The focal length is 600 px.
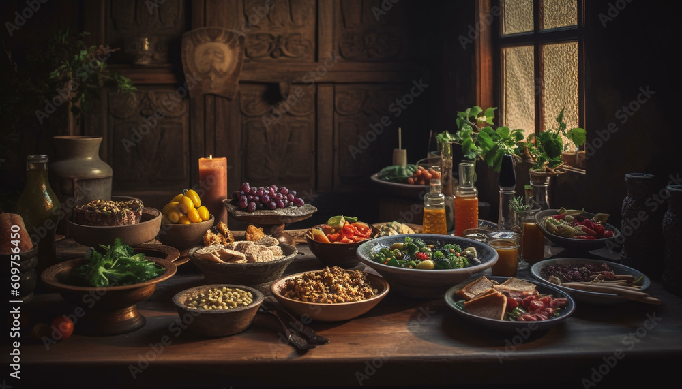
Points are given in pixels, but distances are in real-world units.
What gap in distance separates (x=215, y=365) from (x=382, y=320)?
1.83 ft

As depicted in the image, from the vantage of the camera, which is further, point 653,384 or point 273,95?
point 273,95

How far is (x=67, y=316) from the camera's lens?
1.83 meters

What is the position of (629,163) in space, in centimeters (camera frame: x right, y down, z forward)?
(128, -14, 266)

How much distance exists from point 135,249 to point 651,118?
2.14m

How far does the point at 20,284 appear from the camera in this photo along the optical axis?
1.89m

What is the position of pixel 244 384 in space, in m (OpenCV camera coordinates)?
(-0.27, 0.52, 1.64)

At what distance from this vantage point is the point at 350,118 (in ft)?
17.8

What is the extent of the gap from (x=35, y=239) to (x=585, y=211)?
2.49 metres

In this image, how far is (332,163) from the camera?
5.48m

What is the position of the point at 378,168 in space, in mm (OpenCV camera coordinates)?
(351, -240, 5539)

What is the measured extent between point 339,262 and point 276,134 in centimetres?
317

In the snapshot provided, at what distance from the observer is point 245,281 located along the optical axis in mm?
2047

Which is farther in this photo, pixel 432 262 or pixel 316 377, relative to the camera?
pixel 432 262

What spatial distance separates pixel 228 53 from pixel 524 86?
8.43 feet

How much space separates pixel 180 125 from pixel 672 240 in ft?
13.6

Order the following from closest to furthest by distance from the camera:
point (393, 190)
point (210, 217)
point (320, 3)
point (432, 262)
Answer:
point (432, 262)
point (210, 217)
point (393, 190)
point (320, 3)

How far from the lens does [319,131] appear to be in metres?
5.41

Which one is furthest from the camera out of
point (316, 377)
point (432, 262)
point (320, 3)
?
point (320, 3)

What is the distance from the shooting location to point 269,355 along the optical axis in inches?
64.7

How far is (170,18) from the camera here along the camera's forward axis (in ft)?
17.0

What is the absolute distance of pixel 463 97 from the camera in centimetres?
459

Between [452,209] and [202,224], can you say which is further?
[452,209]
